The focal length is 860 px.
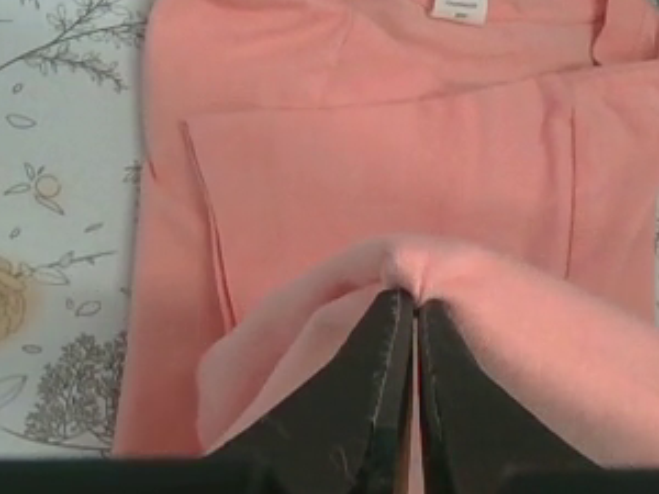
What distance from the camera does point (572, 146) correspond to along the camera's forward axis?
15.01 inches

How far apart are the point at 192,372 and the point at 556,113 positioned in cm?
19.5

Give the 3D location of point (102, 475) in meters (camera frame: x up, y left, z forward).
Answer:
(-0.009, 0.009, 0.036)

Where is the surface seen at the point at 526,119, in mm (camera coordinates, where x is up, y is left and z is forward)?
(56, -87, 373)

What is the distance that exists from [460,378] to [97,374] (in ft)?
0.74

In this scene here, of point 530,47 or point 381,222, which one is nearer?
point 381,222

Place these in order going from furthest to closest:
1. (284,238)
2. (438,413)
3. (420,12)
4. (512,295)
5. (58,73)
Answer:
(420,12), (284,238), (58,73), (512,295), (438,413)

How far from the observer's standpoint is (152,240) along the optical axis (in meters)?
0.31

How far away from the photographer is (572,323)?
0.16 meters

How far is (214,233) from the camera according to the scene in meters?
0.32

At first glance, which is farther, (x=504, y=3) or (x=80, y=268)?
(x=504, y=3)

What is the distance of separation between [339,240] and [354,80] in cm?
6.5

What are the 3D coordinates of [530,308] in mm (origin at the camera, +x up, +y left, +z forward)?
(-11, -37, 154)

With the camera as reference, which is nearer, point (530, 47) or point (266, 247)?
point (266, 247)

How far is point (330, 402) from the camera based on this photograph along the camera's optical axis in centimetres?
9.7

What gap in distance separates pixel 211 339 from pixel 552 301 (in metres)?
0.18

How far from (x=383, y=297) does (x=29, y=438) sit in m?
0.20

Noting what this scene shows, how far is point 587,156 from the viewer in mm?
381

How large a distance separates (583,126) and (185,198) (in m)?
0.18

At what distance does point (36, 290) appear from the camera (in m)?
0.30

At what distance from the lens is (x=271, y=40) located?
32.5 centimetres

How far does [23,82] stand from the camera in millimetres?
300

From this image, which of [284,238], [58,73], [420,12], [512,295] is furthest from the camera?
[420,12]
